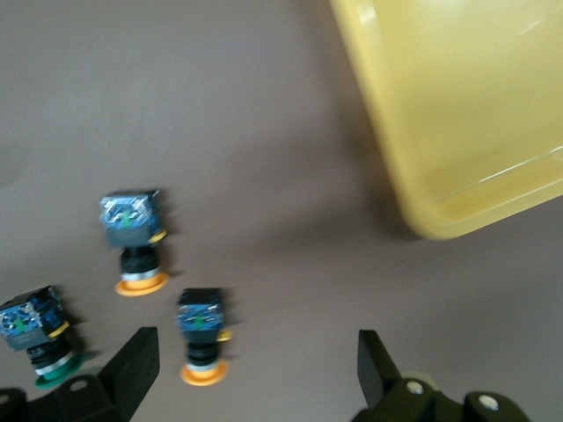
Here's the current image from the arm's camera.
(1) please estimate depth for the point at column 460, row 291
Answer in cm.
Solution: Estimated at 31.1 cm.
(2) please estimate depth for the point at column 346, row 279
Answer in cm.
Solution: Estimated at 30.1 cm.
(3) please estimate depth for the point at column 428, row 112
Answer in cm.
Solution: Estimated at 26.4 cm.
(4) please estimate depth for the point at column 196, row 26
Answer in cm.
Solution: Estimated at 23.9 cm.
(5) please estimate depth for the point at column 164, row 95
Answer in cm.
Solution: Estimated at 25.0 cm.
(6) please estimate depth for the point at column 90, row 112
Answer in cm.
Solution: Estimated at 25.0 cm.
